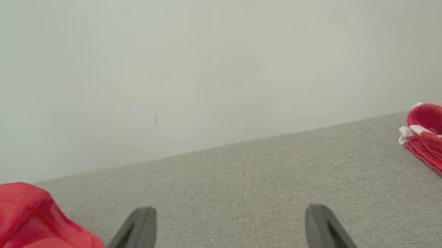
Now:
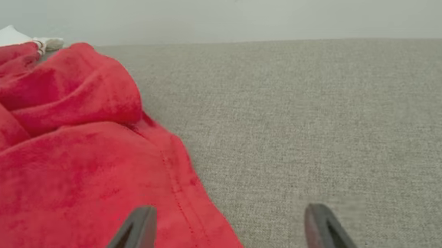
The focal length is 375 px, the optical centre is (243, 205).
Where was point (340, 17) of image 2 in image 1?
[240, 124]
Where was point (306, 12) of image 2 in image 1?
[212, 125]
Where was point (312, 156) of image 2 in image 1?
[205, 234]
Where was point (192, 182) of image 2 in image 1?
out of view
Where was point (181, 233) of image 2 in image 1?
out of view
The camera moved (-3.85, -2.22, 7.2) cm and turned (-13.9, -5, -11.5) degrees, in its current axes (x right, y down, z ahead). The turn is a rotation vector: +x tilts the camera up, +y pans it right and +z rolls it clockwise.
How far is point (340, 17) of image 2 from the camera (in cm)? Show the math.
In image 1: (240, 124)
Lens distortion: small
With the camera's turn undone = (240, 124) rotated by (13.9, 5, 11.5) degrees = (301, 26)
Parallax in x = 301 - 340 = -39 px
Pixels from centre = 301 - 243 = 58 px
Depth = (focal length · move right - pixels from centre · move ahead) / parallax = (375 · (-3.85) - 58 · 7.2) / (-39) = (-1443.75 - 417.6) / (-39) = -1861.35 / (-39) = 47.7 cm
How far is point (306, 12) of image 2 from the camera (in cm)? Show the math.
In image 1: (212, 125)
Lens distortion: small
With the camera's turn undone = (212, 125) rotated by (13.9, 5, 11.5) degrees = (271, 22)
Parallax in x = 271 - 306 = -35 px
Pixels from centre = 271 - 243 = 28 px
Depth = (focal length · move right - pixels from centre · move ahead) / parallax = (375 · (-3.85) - 28 · 7.2) / (-35) = (-1443.75 - 201.6) / (-35) = -1645.35 / (-35) = 47.0 cm
